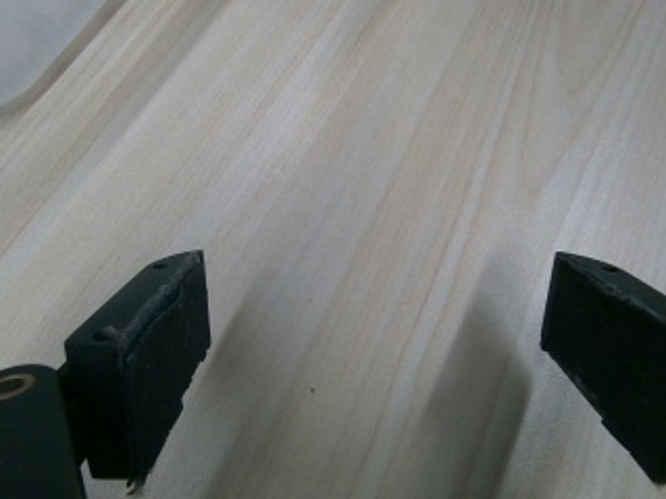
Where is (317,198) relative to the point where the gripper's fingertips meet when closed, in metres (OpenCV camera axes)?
(-0.015, -0.022, 0.013)

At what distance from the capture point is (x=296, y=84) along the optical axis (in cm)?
14.0

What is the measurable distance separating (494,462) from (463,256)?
50 millimetres

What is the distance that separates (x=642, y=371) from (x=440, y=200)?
0.224 feet

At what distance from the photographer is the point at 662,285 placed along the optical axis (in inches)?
4.63

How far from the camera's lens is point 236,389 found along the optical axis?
109 millimetres

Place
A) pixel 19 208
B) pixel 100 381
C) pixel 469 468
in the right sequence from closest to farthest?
pixel 100 381
pixel 469 468
pixel 19 208

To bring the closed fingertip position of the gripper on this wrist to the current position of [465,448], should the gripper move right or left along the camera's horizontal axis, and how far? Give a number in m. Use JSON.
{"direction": "right", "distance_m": 0.020}

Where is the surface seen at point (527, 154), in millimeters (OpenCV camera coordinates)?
(57, -28, 132)

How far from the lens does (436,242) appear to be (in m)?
0.12

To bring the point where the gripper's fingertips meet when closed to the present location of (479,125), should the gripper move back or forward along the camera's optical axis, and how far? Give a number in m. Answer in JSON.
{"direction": "forward", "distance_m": 0.022}

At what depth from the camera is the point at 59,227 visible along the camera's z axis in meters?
0.12

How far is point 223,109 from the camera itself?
0.14 m

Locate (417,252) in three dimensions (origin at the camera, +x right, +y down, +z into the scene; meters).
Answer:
(0.023, 0.001, 0.121)

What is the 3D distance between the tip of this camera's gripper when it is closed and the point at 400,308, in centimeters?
1.0

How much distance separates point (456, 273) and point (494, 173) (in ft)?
0.11

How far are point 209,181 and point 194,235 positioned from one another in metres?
0.02

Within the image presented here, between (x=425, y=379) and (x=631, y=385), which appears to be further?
(x=425, y=379)

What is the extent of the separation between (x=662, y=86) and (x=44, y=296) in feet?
0.63

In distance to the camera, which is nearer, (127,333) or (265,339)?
(127,333)

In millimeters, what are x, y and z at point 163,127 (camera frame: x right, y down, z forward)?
(-50, -36, 134)

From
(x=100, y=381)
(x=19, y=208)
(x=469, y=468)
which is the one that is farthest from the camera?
(x=19, y=208)

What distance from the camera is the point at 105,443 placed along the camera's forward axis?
0.06 metres

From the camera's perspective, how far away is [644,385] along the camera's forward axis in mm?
69

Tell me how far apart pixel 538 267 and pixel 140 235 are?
0.11m

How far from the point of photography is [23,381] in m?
0.06

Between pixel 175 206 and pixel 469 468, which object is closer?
pixel 469 468
